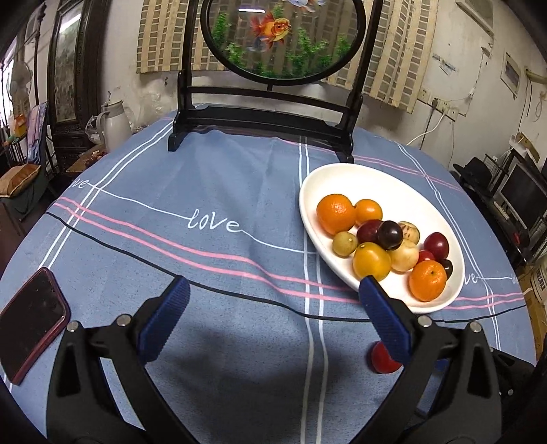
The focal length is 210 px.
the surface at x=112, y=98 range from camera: 90.5 centimeters
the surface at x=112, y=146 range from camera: 65.2 centimeters
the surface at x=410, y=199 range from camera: 30.0 centimeters
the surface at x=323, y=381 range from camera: 12.4 centimeters
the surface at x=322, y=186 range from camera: 28.2 centimeters
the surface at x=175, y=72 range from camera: 84.1 centimeters
